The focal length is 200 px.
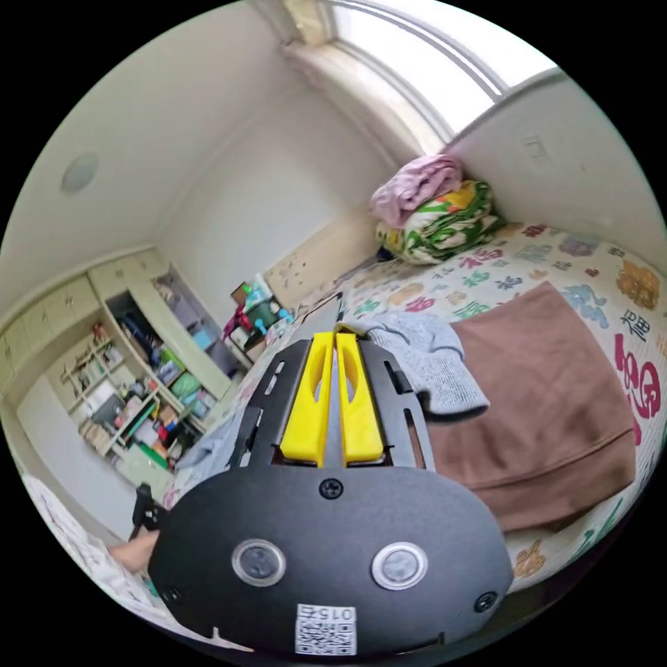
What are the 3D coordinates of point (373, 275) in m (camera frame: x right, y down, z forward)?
(0.429, -0.648, 1.828)

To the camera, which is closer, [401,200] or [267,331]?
[401,200]

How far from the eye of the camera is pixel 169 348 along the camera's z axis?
260.5 centimetres

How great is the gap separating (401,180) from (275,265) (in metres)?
2.18

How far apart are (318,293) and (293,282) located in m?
0.61

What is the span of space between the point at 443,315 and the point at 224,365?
389.8 cm

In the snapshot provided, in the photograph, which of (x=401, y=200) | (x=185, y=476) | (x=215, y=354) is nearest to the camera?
(x=185, y=476)

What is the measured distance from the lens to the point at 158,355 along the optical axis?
2.46 metres

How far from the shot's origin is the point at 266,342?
7.622ft

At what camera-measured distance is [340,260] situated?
2.61 m

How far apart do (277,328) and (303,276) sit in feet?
3.08

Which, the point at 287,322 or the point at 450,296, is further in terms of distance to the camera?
the point at 287,322

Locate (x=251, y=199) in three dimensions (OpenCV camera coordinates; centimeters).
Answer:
(-116.6, -212.0, 233.3)

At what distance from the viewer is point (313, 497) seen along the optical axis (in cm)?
4.3

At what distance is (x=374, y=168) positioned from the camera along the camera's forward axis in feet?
6.39

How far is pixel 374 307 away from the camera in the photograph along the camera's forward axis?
1135mm

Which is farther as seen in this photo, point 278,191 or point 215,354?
point 215,354

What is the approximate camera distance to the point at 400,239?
121.2 centimetres

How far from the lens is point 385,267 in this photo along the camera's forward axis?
71.76 inches

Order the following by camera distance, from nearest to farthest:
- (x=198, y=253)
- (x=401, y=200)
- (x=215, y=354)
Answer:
(x=401, y=200), (x=198, y=253), (x=215, y=354)

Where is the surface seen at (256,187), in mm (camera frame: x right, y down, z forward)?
(-1072, -2260, 2250)

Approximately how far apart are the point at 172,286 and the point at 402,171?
4.12 meters

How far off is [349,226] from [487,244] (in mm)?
1914
